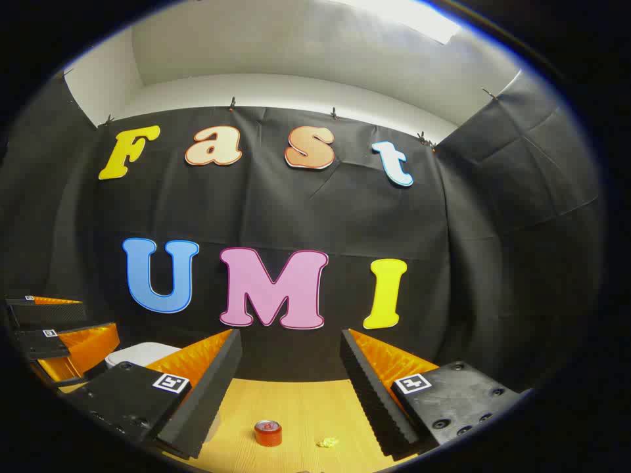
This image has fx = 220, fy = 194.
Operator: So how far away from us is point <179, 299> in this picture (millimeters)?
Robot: Close to 580 millimeters.
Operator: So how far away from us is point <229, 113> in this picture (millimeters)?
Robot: Close to 767 millimeters.
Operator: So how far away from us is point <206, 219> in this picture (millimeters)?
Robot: Close to 650 millimeters.
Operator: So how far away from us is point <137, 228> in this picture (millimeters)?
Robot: Close to 568 millimeters.
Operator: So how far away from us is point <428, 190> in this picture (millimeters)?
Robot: Close to 905 millimeters.
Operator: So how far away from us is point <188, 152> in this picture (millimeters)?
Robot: Close to 678 millimeters.
